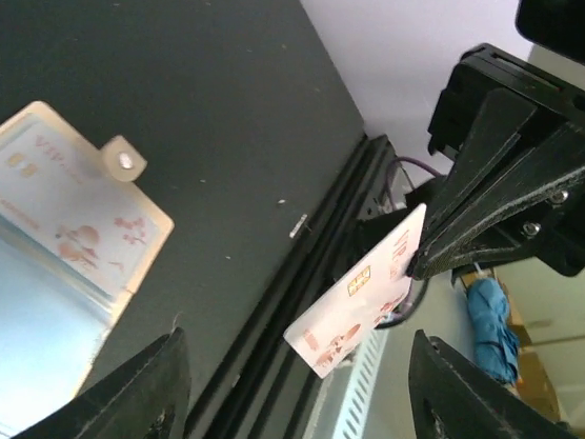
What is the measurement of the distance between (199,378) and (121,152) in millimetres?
141

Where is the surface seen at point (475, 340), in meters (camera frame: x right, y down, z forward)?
(0.335, 0.222, 0.751)

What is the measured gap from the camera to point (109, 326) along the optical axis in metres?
0.212

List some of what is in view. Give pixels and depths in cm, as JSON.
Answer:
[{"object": "tan leather-like folding card holder", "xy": [55, 221], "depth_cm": 20.6}]

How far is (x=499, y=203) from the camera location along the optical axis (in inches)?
5.73

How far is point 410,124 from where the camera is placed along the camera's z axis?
71.4cm

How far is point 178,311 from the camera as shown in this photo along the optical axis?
256mm

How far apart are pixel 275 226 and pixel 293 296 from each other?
6.3 centimetres

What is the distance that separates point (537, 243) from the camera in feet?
0.591

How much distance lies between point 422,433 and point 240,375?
0.218 metres

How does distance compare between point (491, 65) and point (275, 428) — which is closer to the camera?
point (491, 65)

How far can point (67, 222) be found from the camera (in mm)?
211

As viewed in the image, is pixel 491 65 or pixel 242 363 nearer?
pixel 491 65

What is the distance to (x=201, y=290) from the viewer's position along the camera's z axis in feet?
0.906

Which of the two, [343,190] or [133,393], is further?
[343,190]

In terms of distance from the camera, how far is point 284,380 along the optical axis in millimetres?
312

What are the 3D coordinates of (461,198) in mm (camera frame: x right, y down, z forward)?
(62, -8, 151)

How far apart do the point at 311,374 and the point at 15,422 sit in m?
0.220
